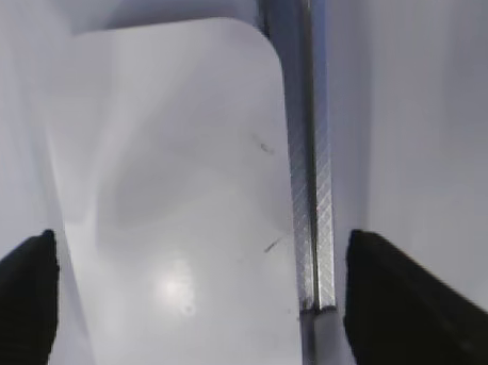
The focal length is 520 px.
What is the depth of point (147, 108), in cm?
13.2
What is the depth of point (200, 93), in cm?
13.1
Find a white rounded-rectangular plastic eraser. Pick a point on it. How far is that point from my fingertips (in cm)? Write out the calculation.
Where the fingertips would meet: pixel (199, 267), depth ≈ 12.1 cm
White rounded-rectangular plastic eraser: pixel (185, 231), depth ≈ 13.9 cm
Ahead = object depth - fingertip depth = 13.9 - 12.1 = 1.8 cm
Right of the fingertips ≈ -0.4 cm
Down from the fingertips ≈ -0.6 cm
Total distance = sqrt(ahead^2 + right^2 + down^2) = sqrt(1.8^2 + (-0.4)^2 + (-0.6)^2) = 1.9 cm
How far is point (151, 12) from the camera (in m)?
0.151
